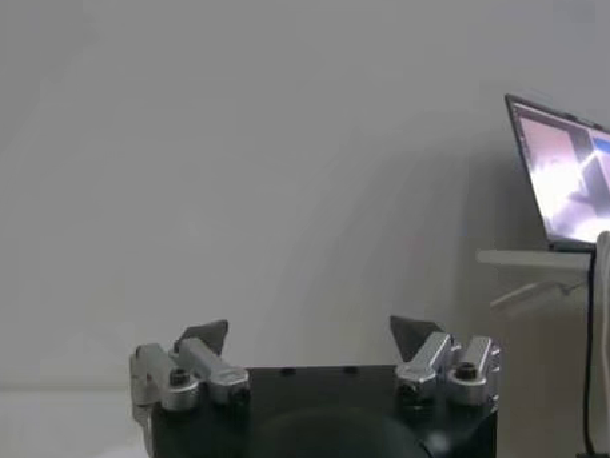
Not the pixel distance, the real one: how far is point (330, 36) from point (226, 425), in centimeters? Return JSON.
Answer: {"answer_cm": 63}
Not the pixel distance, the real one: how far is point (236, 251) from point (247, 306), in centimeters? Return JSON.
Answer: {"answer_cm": 8}
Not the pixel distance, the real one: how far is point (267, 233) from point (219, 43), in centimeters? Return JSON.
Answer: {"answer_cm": 27}
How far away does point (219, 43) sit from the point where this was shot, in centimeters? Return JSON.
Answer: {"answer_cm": 60}
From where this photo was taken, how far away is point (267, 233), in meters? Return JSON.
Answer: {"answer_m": 0.63}
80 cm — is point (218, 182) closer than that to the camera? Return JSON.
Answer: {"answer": true}
